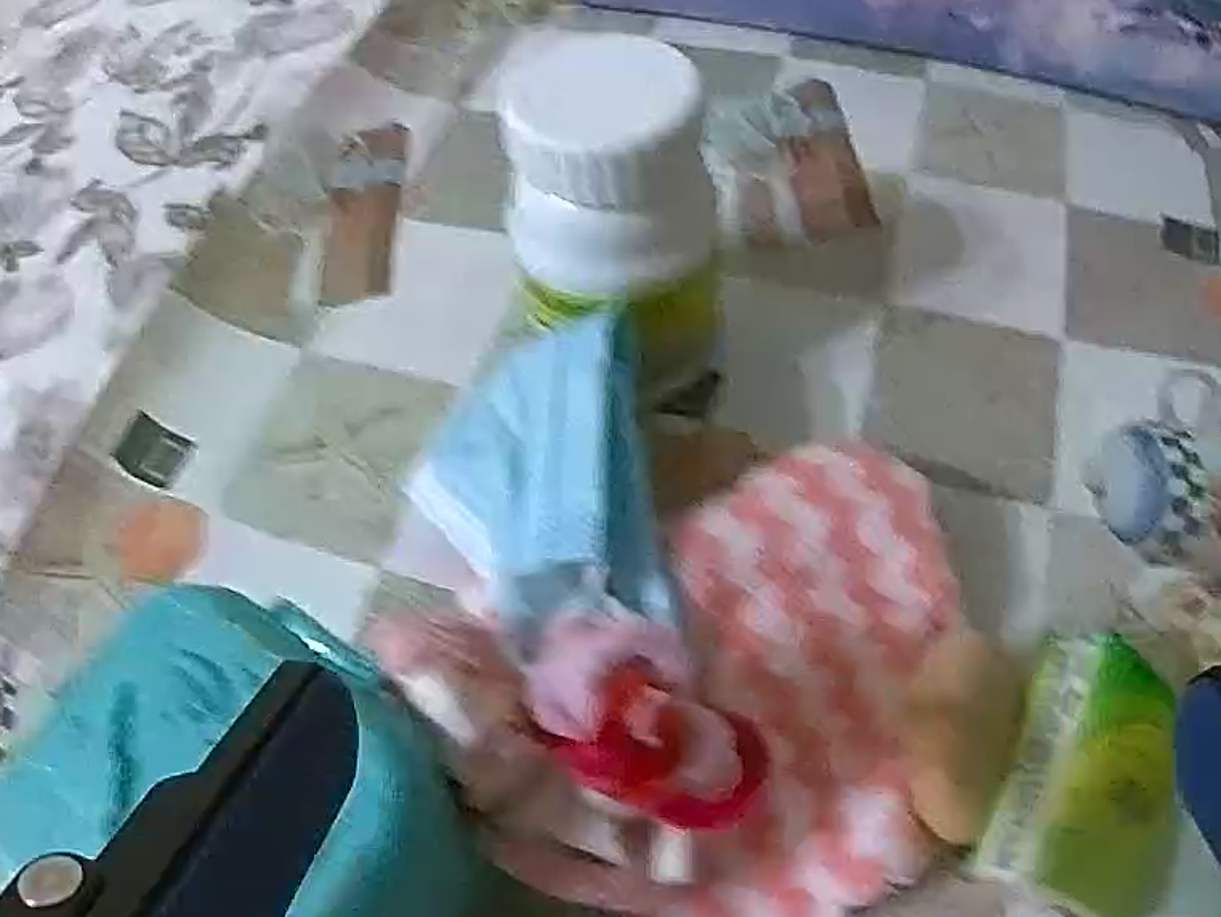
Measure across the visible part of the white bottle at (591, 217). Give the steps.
Real size ≈ 5.5 cm
Edges: (506, 224), (714, 209)
Size in the image = √((714 - 506)² + (224 - 209)²) = 209 px
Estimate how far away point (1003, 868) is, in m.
0.190
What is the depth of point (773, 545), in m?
0.235
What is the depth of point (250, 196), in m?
0.336
